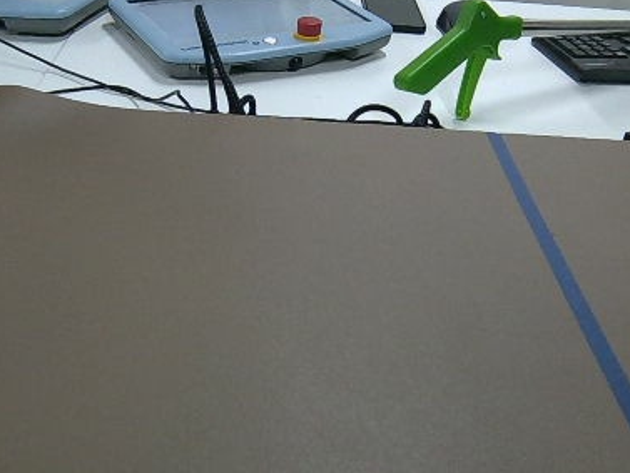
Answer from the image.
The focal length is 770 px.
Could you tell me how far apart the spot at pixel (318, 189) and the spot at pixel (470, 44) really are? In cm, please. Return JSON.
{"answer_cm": 37.9}

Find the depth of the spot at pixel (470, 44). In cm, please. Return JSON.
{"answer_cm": 76.5}

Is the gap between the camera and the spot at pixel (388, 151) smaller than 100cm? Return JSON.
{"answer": true}

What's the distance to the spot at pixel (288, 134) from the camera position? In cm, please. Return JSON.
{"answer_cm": 51.5}

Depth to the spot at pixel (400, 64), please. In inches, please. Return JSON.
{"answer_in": 36.9}

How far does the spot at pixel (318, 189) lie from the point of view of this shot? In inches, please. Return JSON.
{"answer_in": 18.0}

